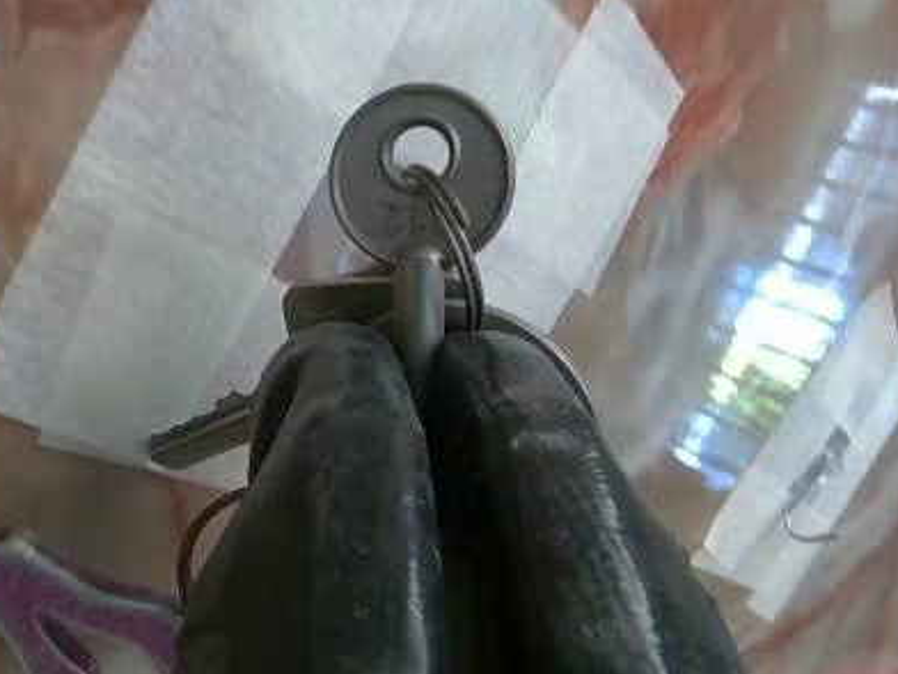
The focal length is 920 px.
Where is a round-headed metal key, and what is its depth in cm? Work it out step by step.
Position in the image: (383, 209)
Opposite edges: (331, 183), (513, 157)
Size in the image = sqrt((513 - 331)**2 + (183 - 157)**2) = 184 px
Physical size ~ 2.6 cm
Depth = focal length * physical size / size in the image = 920 * 2.6 / 184 = 13.0 cm
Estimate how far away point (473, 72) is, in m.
0.138
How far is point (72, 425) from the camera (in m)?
0.124
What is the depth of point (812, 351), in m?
0.241
